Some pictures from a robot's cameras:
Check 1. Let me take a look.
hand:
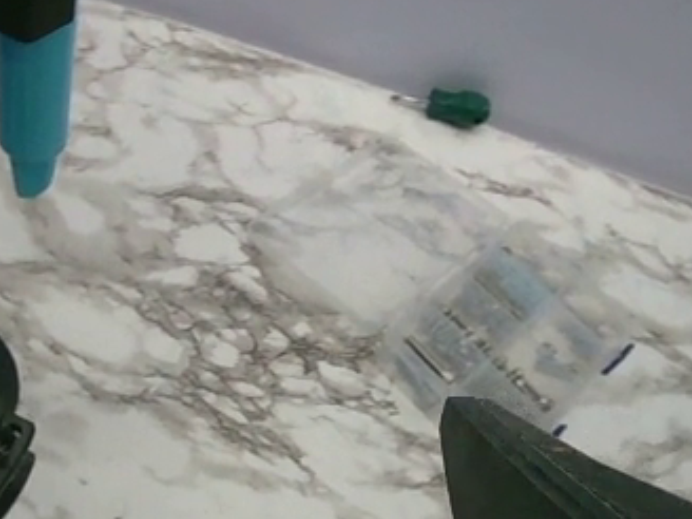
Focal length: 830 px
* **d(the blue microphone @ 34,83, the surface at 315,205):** 39.9 cm
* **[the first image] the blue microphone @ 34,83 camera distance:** 32.3 cm
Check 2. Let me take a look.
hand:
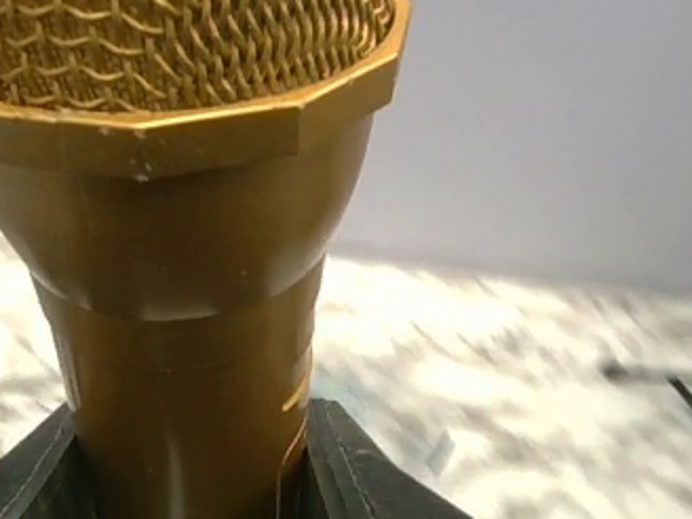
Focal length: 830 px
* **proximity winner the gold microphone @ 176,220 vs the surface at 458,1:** the gold microphone @ 176,220
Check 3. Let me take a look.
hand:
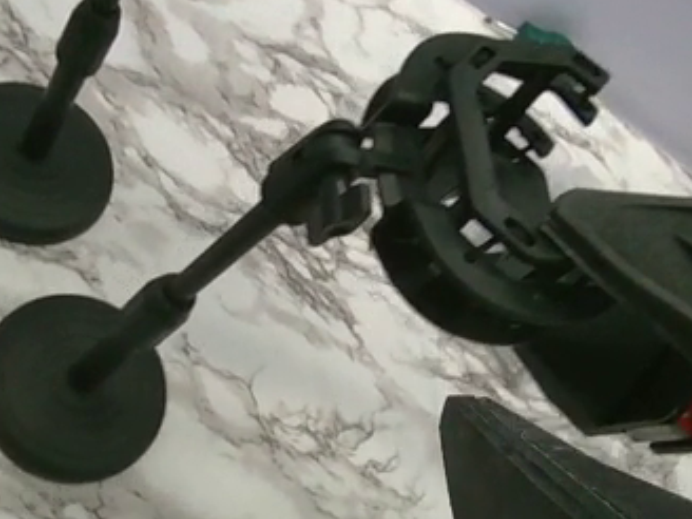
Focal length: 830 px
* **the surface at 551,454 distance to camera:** 11.2 cm
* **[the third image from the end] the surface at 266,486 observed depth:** 54.0 cm
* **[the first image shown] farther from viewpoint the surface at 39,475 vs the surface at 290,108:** the surface at 290,108
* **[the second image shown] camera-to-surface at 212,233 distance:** 7.9 cm
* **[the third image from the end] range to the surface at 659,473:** 68.1 cm
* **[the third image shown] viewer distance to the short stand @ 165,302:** 34.5 cm
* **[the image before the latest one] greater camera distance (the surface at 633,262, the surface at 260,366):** the surface at 633,262
